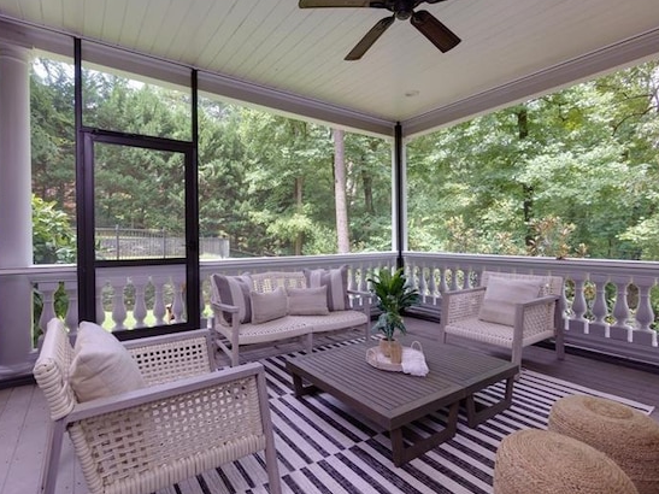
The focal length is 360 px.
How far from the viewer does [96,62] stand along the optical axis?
3.16 metres

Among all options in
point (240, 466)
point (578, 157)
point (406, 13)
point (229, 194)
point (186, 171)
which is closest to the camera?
point (240, 466)

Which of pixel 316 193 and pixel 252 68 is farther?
pixel 316 193

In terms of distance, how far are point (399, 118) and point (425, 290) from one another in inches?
102

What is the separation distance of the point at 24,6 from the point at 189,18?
3.96ft

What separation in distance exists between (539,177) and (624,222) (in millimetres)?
1621

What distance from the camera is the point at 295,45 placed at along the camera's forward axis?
10.5 ft

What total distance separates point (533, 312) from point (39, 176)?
7286 mm

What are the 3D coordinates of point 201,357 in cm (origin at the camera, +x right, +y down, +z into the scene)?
(-81, 70, 223)

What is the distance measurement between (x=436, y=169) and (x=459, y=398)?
771cm

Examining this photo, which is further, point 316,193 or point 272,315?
point 316,193

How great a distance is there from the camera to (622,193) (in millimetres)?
6604

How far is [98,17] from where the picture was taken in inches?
107

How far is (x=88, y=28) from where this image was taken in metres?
2.86

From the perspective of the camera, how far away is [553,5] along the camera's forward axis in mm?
2740

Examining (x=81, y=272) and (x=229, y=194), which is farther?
(x=229, y=194)

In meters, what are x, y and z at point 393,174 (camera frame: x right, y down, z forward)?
(0.99, -1.14, 5.60)

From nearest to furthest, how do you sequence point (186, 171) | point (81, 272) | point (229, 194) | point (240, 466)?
point (240, 466) < point (81, 272) < point (186, 171) < point (229, 194)

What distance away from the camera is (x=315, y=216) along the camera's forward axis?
33.9ft

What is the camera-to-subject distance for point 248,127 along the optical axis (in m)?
10.0

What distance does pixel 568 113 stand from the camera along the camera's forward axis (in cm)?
730

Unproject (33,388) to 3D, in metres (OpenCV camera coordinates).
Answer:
(-2.38, 1.13, 2.76)

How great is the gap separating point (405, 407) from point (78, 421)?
142 cm
